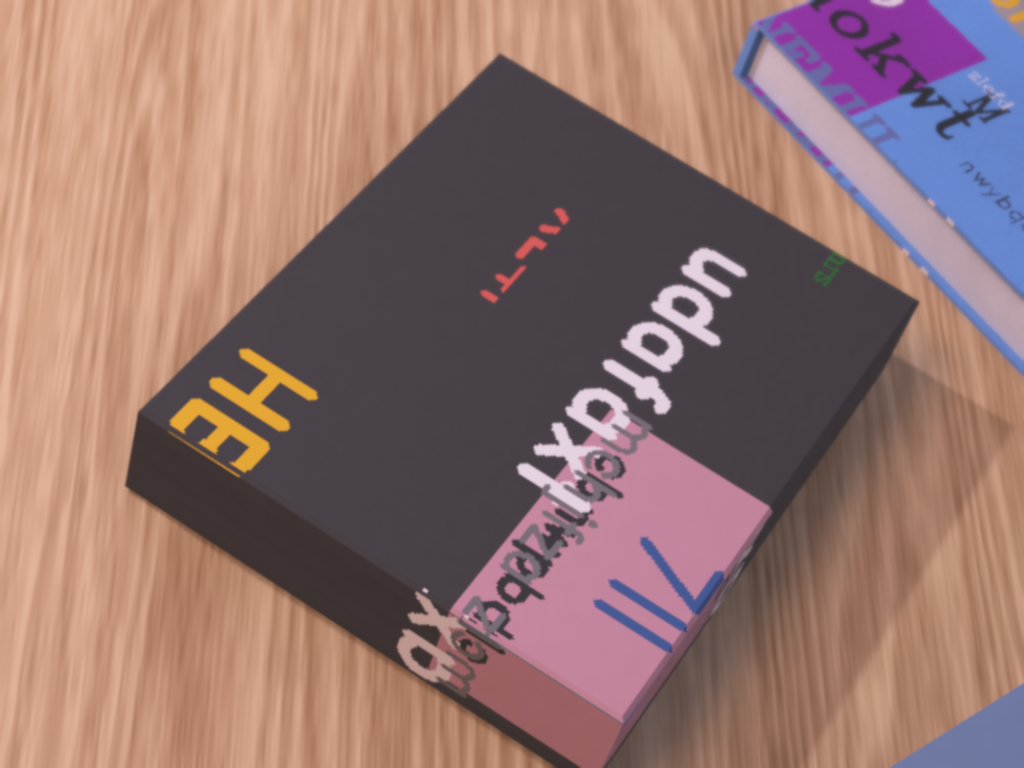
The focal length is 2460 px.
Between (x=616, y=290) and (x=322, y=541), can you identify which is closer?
(x=322, y=541)

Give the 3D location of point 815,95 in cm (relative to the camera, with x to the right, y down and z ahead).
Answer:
(6.1, -5.8, 49.5)

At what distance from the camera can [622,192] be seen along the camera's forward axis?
44.9 centimetres

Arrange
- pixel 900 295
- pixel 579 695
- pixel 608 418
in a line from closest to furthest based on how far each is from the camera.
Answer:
pixel 579 695, pixel 608 418, pixel 900 295

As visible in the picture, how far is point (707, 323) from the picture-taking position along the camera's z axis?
1.422 feet

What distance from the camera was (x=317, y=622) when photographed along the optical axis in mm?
402

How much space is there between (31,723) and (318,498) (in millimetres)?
56

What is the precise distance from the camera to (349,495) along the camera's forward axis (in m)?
0.392

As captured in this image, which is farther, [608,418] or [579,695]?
[608,418]

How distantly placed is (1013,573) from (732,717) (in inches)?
2.63

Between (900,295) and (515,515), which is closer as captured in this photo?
(515,515)

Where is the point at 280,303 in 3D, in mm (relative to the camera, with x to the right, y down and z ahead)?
(-39, -14, 414)

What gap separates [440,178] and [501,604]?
3.60 inches

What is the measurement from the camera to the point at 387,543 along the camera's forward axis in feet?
1.272

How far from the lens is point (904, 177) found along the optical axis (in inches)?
18.90

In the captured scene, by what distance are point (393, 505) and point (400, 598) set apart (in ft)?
0.050

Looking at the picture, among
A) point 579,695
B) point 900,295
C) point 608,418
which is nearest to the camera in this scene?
point 579,695

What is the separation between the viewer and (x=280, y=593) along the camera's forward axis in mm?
404

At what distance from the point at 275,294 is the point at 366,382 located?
0.91 inches

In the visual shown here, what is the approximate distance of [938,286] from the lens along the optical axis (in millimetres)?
484

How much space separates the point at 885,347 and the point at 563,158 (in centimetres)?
6.8

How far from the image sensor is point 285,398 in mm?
401

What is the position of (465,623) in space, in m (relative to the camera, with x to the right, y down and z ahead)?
(-0.007, 0.037, 0.382)
